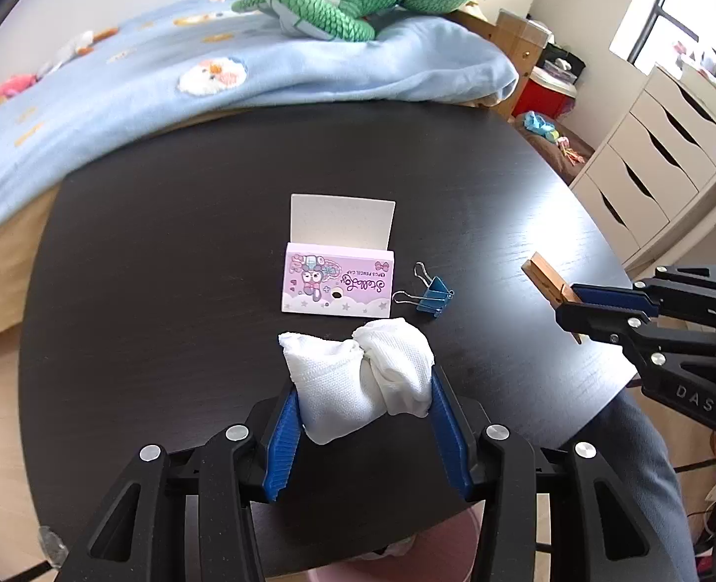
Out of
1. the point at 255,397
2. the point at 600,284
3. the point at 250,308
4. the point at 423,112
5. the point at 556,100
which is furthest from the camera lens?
the point at 556,100

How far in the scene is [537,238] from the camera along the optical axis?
0.784 ft

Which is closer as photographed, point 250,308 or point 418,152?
point 250,308

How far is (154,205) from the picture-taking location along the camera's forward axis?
0.670 ft

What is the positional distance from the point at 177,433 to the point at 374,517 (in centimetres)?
11.5

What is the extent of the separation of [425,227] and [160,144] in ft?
0.92

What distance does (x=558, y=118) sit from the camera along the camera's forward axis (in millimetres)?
1180

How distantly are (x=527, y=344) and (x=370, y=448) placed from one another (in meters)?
0.13

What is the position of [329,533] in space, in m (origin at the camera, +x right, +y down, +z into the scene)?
(-0.015, 0.123, 0.119)

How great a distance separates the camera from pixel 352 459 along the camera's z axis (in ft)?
0.46

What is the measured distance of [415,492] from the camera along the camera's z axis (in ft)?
0.44

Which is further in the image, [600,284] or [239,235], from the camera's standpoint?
[600,284]

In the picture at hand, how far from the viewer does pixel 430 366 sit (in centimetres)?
11.0

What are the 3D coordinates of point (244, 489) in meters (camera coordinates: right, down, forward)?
(-0.029, 0.049, 0.060)

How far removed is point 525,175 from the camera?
28.8cm

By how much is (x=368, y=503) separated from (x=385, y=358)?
0.09m

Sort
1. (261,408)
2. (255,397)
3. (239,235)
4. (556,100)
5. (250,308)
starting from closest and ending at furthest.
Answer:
(261,408) < (255,397) < (250,308) < (239,235) < (556,100)

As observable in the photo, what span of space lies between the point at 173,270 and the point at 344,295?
119 millimetres

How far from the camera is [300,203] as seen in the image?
0.575ft

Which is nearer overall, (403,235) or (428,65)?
(403,235)

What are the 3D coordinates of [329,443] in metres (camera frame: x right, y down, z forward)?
(-0.015, 0.079, 0.143)

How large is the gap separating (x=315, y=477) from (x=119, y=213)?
0.828ft

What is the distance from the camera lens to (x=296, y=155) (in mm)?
248
